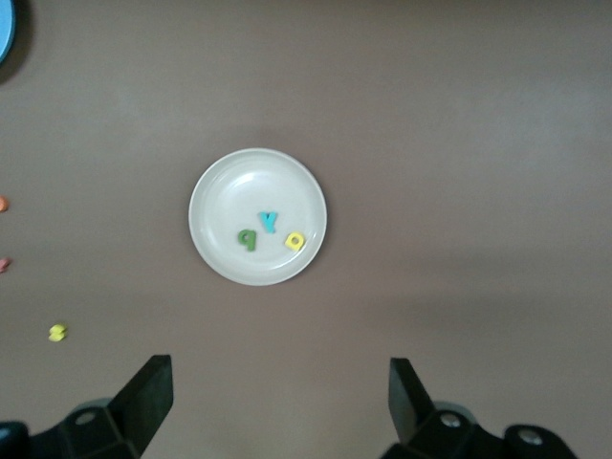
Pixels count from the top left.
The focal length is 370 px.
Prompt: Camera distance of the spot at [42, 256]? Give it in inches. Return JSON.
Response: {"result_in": 22.6}

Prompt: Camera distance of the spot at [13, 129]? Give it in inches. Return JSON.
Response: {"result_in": 21.4}

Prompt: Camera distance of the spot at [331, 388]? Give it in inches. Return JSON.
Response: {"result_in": 23.7}

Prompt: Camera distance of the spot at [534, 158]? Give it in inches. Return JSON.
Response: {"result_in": 21.2}

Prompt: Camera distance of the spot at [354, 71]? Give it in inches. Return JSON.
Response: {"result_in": 20.6}

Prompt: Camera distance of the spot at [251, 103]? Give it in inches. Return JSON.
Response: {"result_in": 21.0}

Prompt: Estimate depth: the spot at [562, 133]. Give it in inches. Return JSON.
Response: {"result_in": 21.0}

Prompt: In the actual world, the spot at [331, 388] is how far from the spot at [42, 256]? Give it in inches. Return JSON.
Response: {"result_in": 19.8}

